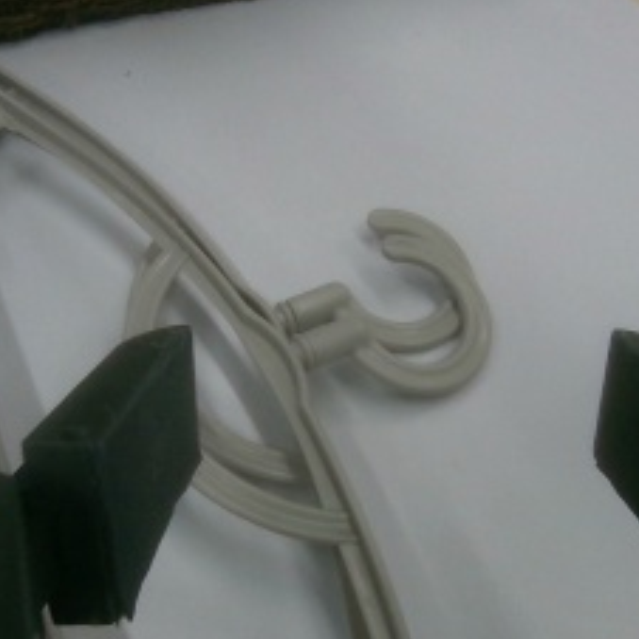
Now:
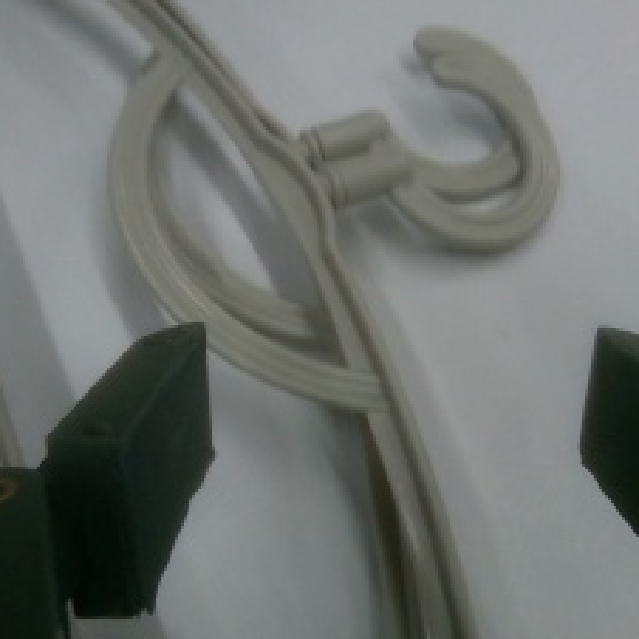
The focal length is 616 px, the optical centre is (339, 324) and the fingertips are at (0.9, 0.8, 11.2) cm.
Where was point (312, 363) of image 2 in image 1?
[291, 504]
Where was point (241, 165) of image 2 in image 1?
[231, 335]
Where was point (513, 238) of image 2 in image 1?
[456, 383]
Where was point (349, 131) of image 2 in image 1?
[316, 301]
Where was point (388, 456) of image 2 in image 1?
[359, 583]
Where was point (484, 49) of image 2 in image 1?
[425, 225]
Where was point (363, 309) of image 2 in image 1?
[331, 454]
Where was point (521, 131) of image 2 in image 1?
[459, 292]
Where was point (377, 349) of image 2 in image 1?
[344, 488]
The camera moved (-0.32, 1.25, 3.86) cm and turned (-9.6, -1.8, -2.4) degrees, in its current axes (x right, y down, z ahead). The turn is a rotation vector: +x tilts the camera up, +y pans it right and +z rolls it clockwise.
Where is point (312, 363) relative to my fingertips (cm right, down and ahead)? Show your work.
Same point in image 1: (291, 504)
Lens distortion: small
With the camera's turn undone = (291, 504) rotated by (9.6, 1.8, 2.4) degrees = (307, 394)
Disparity in y = 394 − 363 = 31 px
Pixels from centre = 394 − 324 = 70 px
Depth = (focal length × move down − pixels from centre × move ahead) ÷ disparity = (616 × 1.25 − 70 × 3.86) ÷ 31 = (770 − 270.2) ÷ 31 = 499.8 ÷ 31 = 16.1 cm
Right of the camera = (x − centre x) × depth ÷ focal length = (312 − 339) × 16.1 ÷ 616 = -0.7 cm
Down from the camera = (y − centre y) × depth ÷ focal length = (363 − 324) × 16.1 ÷ 616 = 1.0 cm
From the fingertips = (right, down, depth) − fingertips = (-0.7, 1.0, 16.1) − (0.9, 0.8, 11.2) = (-1.6, 0.2, 4.9) cm
Between the fingers? no
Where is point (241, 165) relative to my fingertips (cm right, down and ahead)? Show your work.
Same point in image 1: (231, 335)
Lens distortion: small
With the camera's turn undone = (231, 335) rotated by (9.6, 1.8, 2.4) degrees = (252, 227)
Disparity in y = 227 − 165 = 62 px
Pixels from centre = 227 − 324 = -97 px
Depth = (focal length × move down − pixels from centre × move ahead) ÷ disparity = (616 × 1.25 − (-97) × 3.86) ÷ 62 = (770 − (-374.42)) ÷ 62 = 1144.42 ÷ 62 = 18.5 cm
Right of the camera = (x − centre x) × depth ÷ focal length = (241 − 339) × 18.5 ÷ 616 = -2.9 cm
Down from the camera = (y − centre y) × depth ÷ focal length = (165 − 324) × 18.5 ÷ 616 = -4.8 cm
From the fingertips = (right, down, depth) − fingertips = (-2.9, -4.8, 18.5) − (0.9, 0.8, 11.2) = (-3.8, -5.6, 7.3) cm
Between the fingers? no
